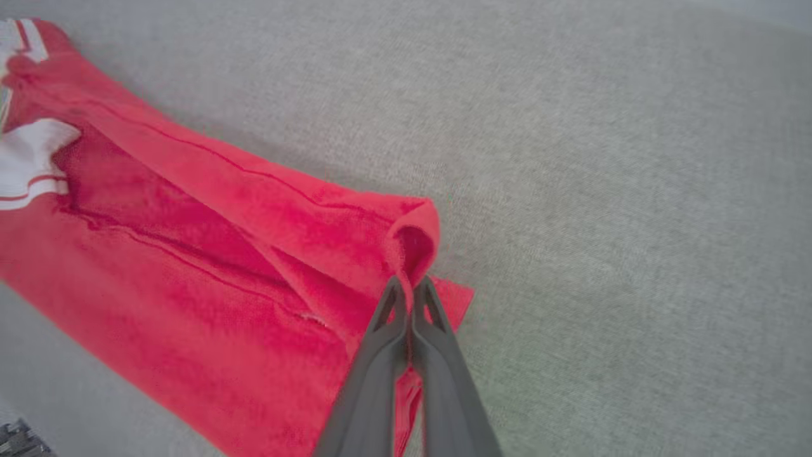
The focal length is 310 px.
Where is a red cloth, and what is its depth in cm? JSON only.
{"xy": [207, 262], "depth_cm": 17.7}
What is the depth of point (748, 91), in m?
0.18
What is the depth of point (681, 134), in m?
0.17
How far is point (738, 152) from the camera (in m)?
0.17
